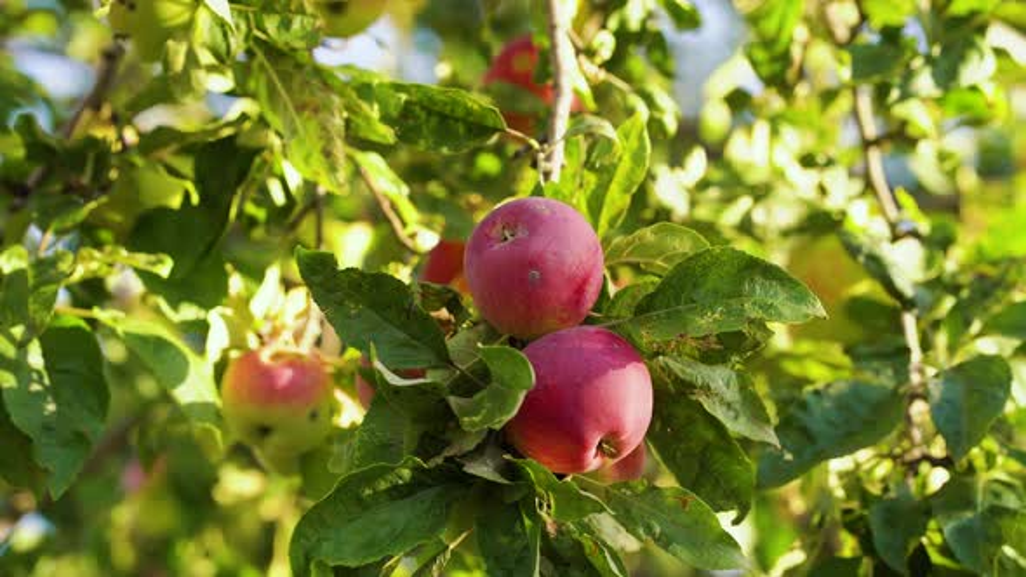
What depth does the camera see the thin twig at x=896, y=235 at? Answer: approx. 1386 mm
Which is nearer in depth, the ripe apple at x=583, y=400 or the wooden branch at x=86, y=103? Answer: the ripe apple
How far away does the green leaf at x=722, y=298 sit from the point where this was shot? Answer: approx. 933 mm
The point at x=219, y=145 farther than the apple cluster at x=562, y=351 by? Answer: approx. 310 mm
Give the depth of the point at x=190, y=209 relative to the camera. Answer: approx. 1209 mm
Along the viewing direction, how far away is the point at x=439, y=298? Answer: approx. 971 mm
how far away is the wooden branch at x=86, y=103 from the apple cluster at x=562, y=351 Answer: approx. 622 mm
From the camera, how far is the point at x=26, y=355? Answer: approx. 1098 mm
